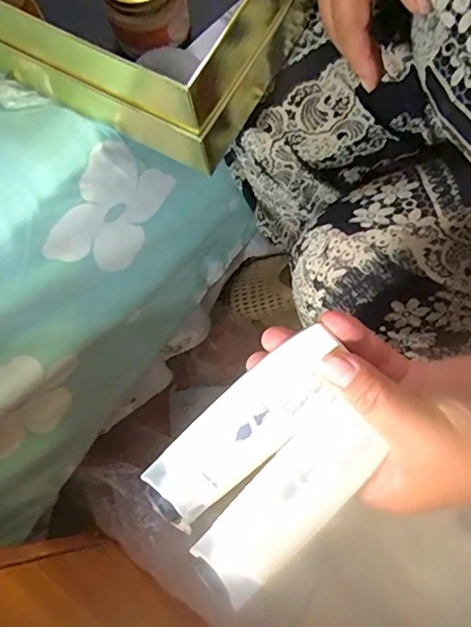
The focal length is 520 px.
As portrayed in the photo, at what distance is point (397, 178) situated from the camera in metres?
0.405

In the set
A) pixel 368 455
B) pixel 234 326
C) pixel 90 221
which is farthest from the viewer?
pixel 234 326

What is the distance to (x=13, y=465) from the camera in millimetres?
528

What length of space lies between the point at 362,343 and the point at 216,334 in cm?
56.2

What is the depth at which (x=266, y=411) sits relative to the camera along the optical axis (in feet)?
0.807

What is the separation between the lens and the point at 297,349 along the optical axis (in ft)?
0.822

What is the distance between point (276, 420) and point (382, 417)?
1.98 inches

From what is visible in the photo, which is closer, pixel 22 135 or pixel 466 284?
pixel 466 284

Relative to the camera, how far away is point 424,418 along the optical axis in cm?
22.0

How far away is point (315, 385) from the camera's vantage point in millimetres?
249

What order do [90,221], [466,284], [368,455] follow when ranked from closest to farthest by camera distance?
1. [368,455]
2. [466,284]
3. [90,221]

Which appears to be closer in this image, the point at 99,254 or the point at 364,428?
the point at 364,428

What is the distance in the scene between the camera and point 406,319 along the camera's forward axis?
38.7 centimetres

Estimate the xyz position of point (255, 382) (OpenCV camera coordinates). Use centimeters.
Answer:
(1.0, 3.4, 25.0)

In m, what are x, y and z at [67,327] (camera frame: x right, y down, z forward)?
(-0.157, 0.014, 0.494)

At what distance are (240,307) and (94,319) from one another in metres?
0.333

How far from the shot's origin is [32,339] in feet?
1.546

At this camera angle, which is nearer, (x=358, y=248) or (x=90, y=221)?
(x=358, y=248)

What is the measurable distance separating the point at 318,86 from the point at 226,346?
17.89 inches

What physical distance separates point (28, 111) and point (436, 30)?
0.990 feet

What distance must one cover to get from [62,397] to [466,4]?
471 mm

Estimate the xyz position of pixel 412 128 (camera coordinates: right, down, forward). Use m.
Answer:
(0.157, -0.164, 0.458)

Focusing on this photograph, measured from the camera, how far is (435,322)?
0.387 meters
